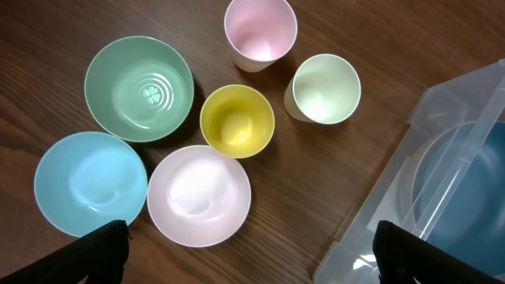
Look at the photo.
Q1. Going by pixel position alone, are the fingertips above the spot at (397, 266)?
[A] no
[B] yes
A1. [B]

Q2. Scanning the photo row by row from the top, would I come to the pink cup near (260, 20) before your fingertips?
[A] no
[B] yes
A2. [B]

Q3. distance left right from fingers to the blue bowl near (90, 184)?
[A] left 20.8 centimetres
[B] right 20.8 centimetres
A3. [A]

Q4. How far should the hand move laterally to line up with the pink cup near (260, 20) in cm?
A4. right 1.0 centimetres

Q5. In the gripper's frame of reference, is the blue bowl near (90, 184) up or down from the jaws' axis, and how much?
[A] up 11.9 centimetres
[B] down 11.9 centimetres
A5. [B]

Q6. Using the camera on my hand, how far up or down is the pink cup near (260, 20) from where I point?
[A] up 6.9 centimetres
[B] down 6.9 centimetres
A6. [A]

